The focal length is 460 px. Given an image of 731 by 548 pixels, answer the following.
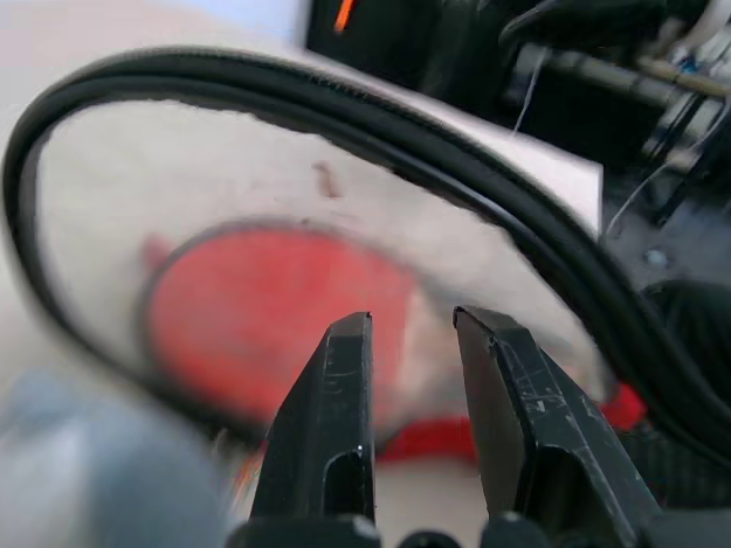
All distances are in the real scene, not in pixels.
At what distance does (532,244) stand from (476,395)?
40 millimetres

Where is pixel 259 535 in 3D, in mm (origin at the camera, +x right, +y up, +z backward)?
(-12, -29, -51)

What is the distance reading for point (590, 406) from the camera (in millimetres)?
68

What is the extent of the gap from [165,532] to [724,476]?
191 mm

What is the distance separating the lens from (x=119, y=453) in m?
0.117

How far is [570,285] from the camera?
0.350ft

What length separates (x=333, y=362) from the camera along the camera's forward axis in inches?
2.98

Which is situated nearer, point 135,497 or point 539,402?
point 539,402

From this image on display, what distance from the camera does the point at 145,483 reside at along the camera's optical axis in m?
0.118

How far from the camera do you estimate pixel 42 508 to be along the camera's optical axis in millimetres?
106

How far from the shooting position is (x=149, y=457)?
0.124 meters

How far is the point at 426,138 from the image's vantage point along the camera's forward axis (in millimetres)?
98

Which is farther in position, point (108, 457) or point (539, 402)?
point (108, 457)

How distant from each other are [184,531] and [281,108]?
10.9cm

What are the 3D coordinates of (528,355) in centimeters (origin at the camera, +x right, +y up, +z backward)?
(2.7, -1.4, -7.6)

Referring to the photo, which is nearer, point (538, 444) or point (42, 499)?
point (538, 444)
